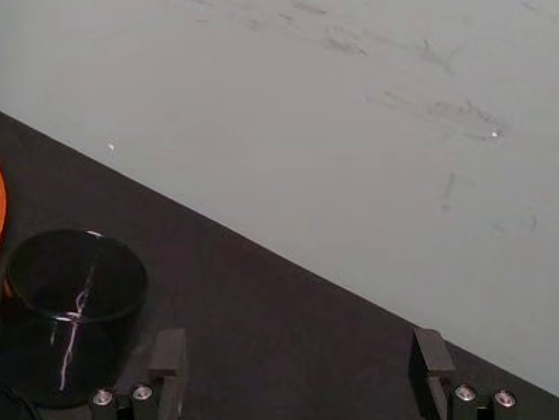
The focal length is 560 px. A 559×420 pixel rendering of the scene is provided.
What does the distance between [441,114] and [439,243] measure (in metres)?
0.104

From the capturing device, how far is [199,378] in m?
0.333

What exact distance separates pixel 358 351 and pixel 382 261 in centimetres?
8.6

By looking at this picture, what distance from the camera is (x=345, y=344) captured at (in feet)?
1.331

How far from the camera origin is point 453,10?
37.5 cm

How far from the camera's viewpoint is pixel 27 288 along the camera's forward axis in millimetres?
298

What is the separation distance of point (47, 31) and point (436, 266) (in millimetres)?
383

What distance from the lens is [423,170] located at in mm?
425

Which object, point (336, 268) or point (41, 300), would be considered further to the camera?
point (336, 268)

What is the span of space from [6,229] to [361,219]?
0.262 metres

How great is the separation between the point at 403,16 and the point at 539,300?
0.241 metres

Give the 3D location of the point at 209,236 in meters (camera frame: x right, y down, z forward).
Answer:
(-0.058, 0.021, 0.462)

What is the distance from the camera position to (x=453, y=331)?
466 mm

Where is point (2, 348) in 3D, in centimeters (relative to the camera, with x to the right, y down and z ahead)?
(-13.6, 6.8, 27.7)

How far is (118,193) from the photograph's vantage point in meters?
0.467

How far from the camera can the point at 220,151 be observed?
0.468m

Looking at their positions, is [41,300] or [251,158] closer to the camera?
[41,300]

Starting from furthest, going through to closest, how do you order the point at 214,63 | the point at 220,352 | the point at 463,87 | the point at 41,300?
the point at 214,63 > the point at 463,87 > the point at 220,352 > the point at 41,300

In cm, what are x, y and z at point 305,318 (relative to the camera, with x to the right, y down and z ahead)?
(1.9, 7.9, 41.5)

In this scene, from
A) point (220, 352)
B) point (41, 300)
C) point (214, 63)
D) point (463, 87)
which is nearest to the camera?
point (41, 300)

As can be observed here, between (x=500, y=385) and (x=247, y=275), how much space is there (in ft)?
0.705

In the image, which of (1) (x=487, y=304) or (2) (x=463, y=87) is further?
(1) (x=487, y=304)

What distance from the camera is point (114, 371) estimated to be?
0.293 metres
